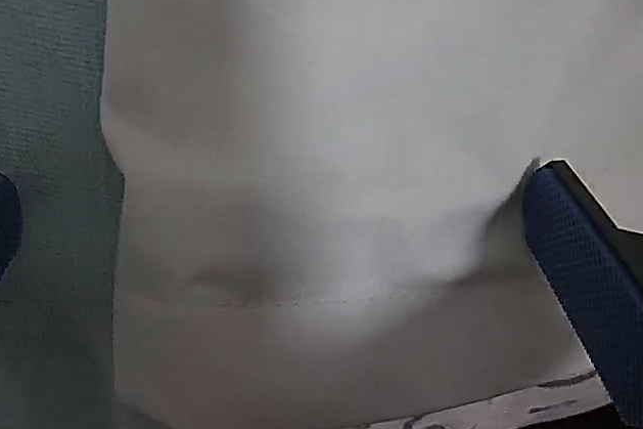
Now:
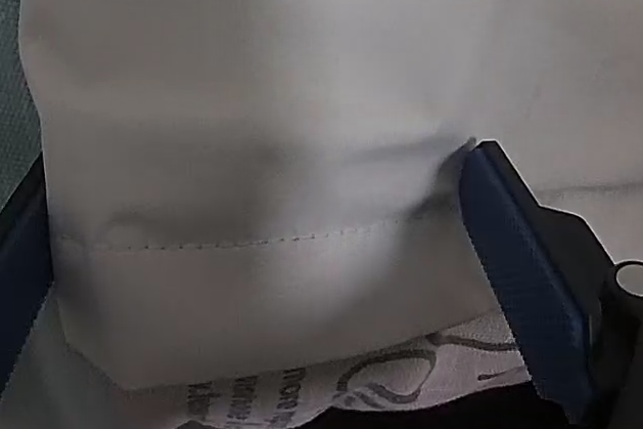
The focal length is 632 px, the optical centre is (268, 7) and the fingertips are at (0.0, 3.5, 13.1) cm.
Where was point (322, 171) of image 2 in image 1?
[397, 231]
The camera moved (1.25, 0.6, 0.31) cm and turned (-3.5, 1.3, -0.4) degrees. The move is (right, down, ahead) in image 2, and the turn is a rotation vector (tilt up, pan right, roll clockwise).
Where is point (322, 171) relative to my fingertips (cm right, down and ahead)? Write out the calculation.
In image 1: (397, 231)
Lens distortion: too large to triangulate
Depth by eye ≈ 10.2 cm
Right of the camera = (x - centre x) * depth / focal length = (322 - 268) * 10.2 / 632 = 0.9 cm
Down from the camera = (y - centre y) * depth / focal length = (171 - 7) * 10.2 / 632 = 2.6 cm
From the fingertips = (right, down, depth) - fingertips = (0.9, 2.6, 10.2) - (0.0, 3.5, 13.1) = (0.9, -0.9, -2.9) cm
If I closed now, would that point be between the fingertips? maybe
